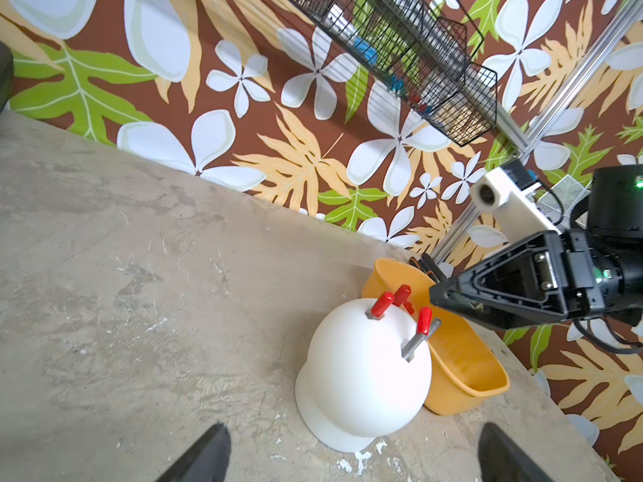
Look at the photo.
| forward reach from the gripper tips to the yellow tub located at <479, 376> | 29.6 cm |
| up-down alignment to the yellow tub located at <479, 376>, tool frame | 27.2 cm down |
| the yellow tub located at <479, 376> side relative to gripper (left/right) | Right |
